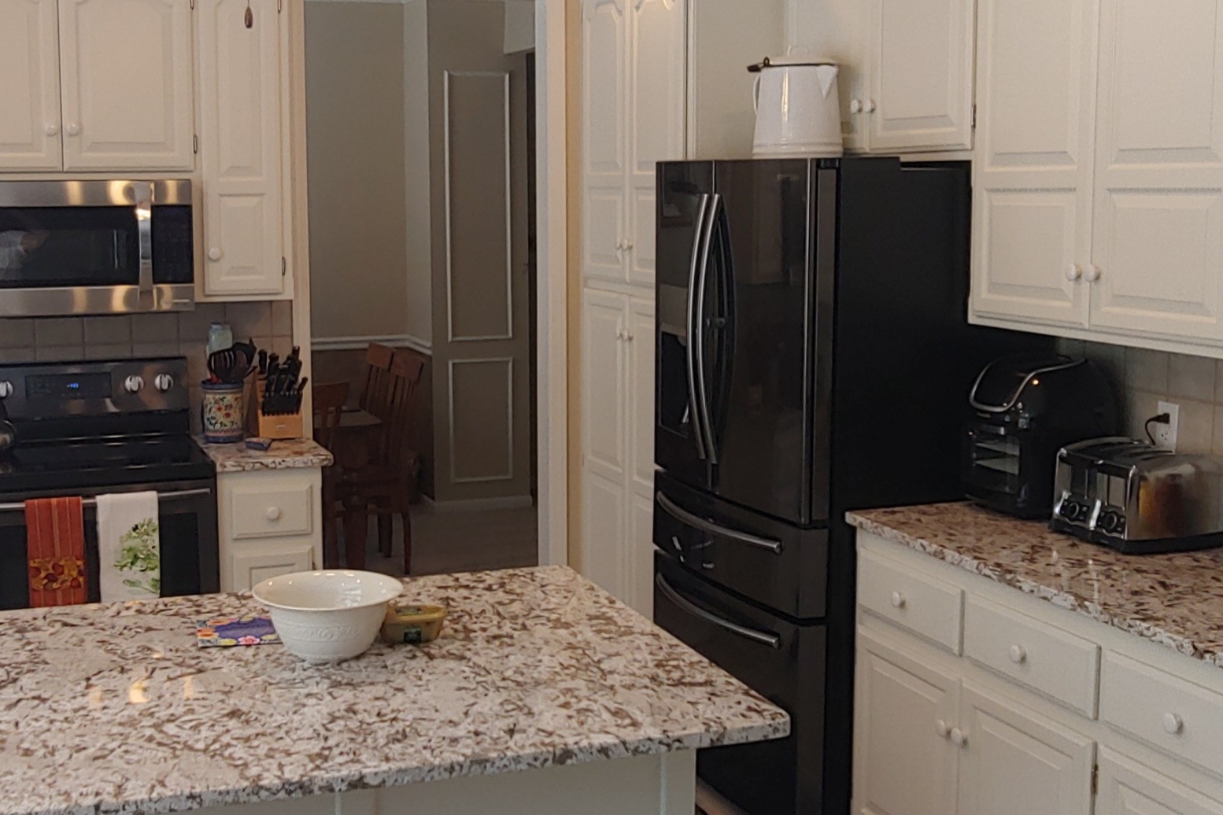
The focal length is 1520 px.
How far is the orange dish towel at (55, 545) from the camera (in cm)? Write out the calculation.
Endpoints: (53, 498), (58, 606)
Actual size ≈ 29.0 cm
Size in pixels = sqrt((58 - 53)^2 + (606 - 498)^2) = 108 px
Depth = focal length * actual size / size in pixels = 1520 * 29.0 / 108 = 408.1 cm
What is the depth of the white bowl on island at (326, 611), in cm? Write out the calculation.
Endpoints: (257, 600), (400, 585)
Actual size ≈ 23.2 cm
Size in pixels = sqrt((400 - 257)^2 + (600 - 585)^2) = 144 px
Depth = focal length * actual size / size in pixels = 1520 * 23.2 / 144 = 244.9 cm
